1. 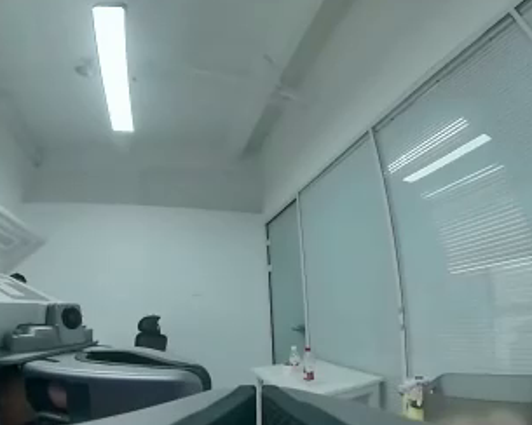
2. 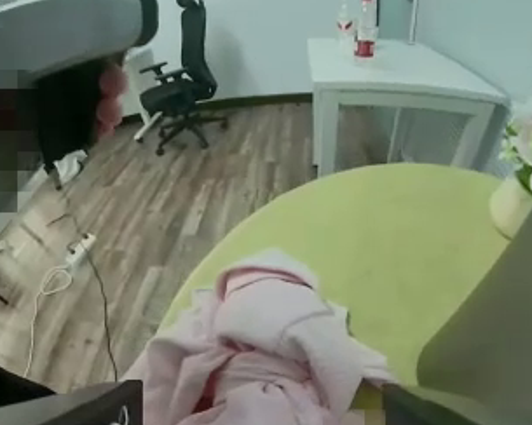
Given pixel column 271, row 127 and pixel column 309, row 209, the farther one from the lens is pixel column 271, row 127.
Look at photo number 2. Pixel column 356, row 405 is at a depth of 0.2 m.
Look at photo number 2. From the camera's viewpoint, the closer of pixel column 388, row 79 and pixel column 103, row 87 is pixel column 103, row 87.
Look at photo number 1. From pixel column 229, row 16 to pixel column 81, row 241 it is 2.7 m.
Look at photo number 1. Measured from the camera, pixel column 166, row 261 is 2.9 m away.
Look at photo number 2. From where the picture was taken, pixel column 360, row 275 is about 0.3 m away.
